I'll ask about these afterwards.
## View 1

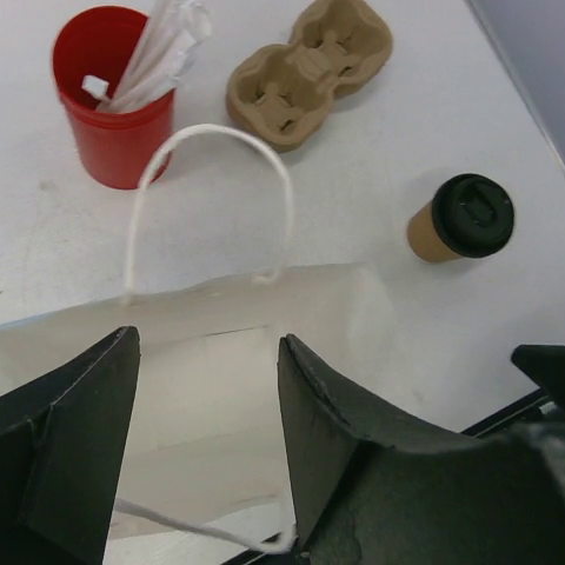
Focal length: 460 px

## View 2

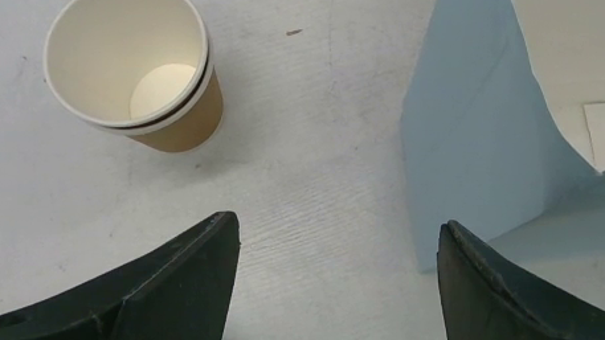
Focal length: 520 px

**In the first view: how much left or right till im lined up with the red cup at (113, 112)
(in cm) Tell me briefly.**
About 9.4 cm to the left.

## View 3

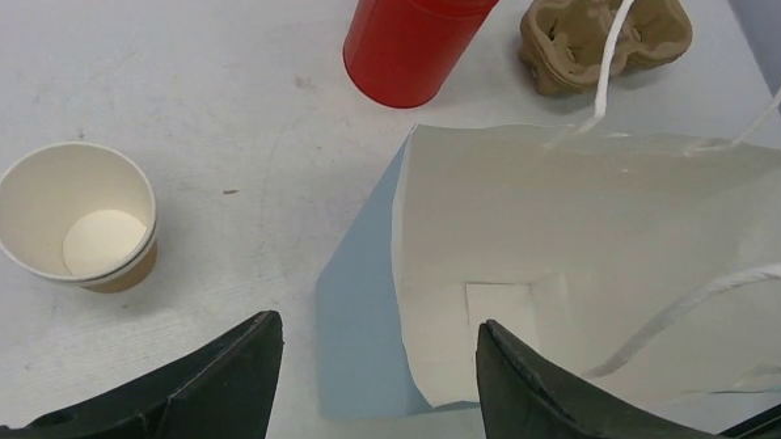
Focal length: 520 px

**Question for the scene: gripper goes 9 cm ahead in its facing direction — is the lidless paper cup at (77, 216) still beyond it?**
Yep.

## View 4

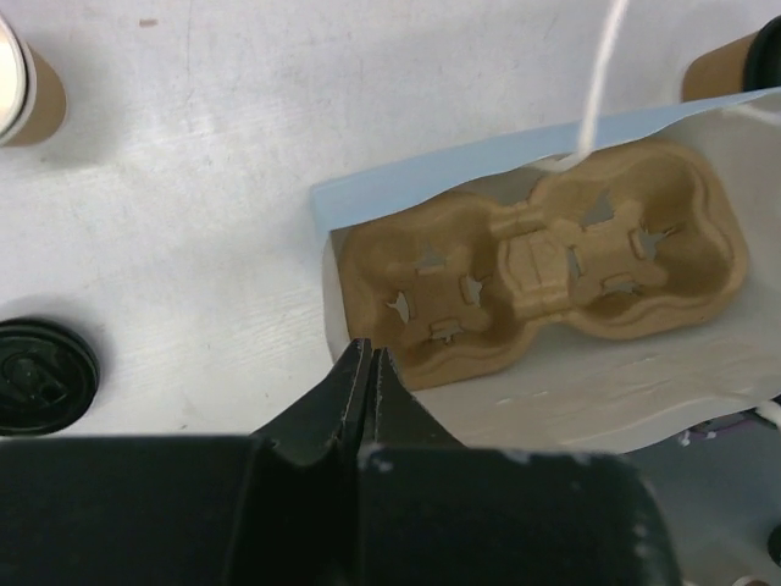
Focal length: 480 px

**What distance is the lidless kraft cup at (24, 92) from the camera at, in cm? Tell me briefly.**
Approximately 25.4 cm.

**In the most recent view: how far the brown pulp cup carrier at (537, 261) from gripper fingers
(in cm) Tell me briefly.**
I estimate 15.0 cm.

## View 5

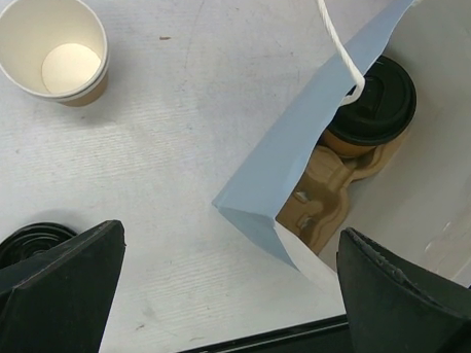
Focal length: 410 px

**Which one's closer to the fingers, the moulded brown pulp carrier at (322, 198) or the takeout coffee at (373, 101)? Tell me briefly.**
It's the takeout coffee.

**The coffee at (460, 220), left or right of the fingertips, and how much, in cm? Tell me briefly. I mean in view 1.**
Maybe 23.7 cm to the right.

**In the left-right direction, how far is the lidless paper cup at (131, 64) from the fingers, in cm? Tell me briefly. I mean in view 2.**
Roughly 14.6 cm to the left.

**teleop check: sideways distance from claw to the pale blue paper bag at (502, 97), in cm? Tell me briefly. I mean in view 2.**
I'd say 4.6 cm to the right.

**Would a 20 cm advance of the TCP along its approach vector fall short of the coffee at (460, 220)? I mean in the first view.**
Yep.

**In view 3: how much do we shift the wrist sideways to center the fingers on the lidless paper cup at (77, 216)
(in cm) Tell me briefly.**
About 23.1 cm to the left.

